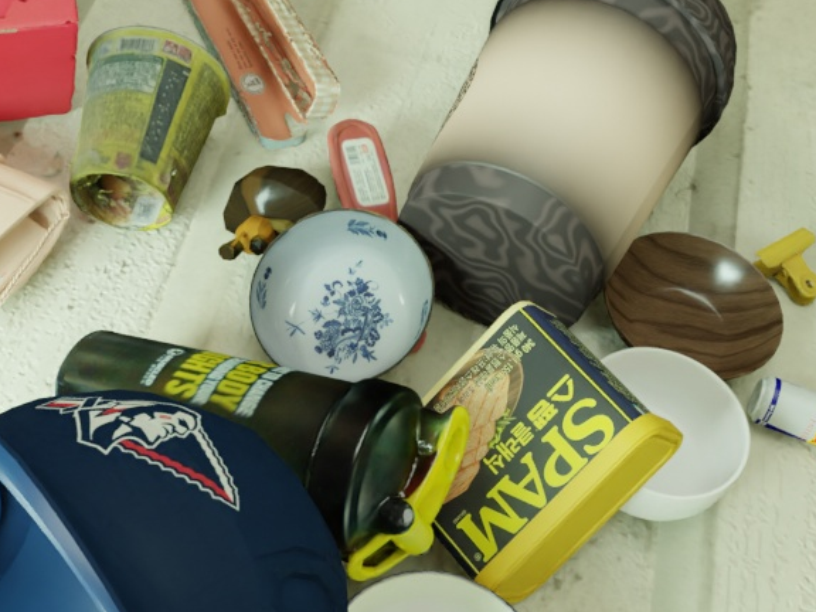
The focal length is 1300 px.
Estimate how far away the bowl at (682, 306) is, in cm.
85.4
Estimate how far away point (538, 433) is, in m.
0.681
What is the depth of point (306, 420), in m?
0.647
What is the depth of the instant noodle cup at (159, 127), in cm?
85.3
